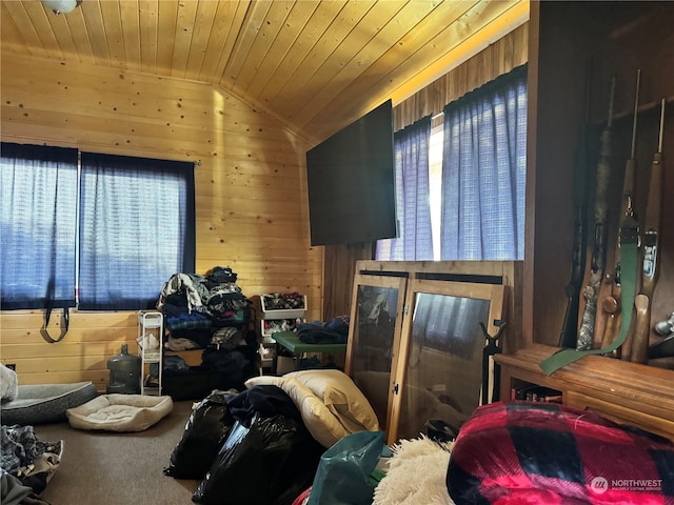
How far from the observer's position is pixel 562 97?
139cm

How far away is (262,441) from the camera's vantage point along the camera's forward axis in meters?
2.00

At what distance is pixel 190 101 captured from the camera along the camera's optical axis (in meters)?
4.16

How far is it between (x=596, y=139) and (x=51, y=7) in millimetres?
3087

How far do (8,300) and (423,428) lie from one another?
3.36 m

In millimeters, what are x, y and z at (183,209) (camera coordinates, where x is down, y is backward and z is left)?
(-370, -4078, 1328)

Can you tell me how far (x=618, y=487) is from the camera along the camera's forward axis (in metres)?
0.71

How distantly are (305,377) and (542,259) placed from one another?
4.44 feet

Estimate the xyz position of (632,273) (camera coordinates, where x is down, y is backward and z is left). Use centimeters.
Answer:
(5, -115, -72)

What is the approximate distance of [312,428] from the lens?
1.99 metres

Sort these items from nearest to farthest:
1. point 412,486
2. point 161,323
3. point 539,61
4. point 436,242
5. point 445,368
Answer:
point 412,486, point 539,61, point 445,368, point 436,242, point 161,323

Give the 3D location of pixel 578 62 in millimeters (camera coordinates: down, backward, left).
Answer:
(-562, -1392, -715)

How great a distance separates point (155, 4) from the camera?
285cm

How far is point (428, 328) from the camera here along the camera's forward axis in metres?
1.99

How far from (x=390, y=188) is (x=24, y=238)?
289 cm

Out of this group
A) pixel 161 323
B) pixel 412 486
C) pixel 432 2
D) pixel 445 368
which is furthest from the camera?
pixel 161 323

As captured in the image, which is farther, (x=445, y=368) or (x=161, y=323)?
(x=161, y=323)

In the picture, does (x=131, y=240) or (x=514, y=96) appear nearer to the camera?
(x=514, y=96)

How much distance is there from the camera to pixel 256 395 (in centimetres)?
218

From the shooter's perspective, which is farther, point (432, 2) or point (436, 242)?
point (436, 242)

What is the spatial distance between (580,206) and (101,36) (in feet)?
11.2

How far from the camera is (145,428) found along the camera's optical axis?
3.04m

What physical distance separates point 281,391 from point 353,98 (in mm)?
2163
